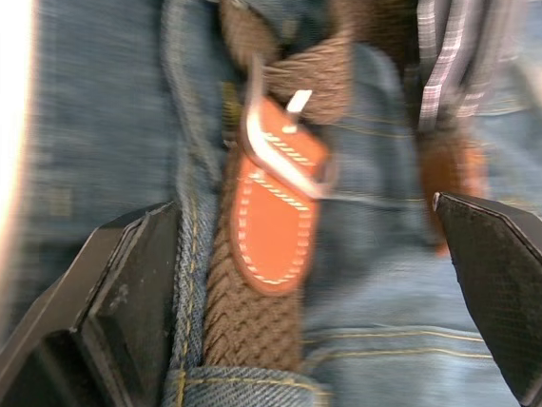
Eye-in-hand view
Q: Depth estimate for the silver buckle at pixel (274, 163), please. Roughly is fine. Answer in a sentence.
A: The silver buckle at pixel (274, 163) appears at a camera distance of 107 millimetres.
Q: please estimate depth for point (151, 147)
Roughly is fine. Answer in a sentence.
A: In this image, the depth of point (151, 147) is roughly 111 millimetres.
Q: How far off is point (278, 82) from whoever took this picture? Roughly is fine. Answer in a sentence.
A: The depth of point (278, 82) is 117 millimetres.
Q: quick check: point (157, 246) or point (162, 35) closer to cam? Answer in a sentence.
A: Point (157, 246) and point (162, 35) differ in depth, and the closer of them is point (157, 246).
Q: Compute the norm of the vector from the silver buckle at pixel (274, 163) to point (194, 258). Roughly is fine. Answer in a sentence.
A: distance from the silver buckle at pixel (274, 163) to point (194, 258) is roughly 34 millimetres
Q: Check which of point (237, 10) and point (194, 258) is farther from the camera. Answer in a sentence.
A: Of point (237, 10) and point (194, 258), the one with the larger depth is point (237, 10).
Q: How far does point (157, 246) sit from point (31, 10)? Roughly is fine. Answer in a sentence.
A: The vector from point (31, 10) to point (157, 246) has a length of 91 millimetres.
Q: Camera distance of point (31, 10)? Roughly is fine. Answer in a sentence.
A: Point (31, 10) appears at a camera distance of 115 millimetres.
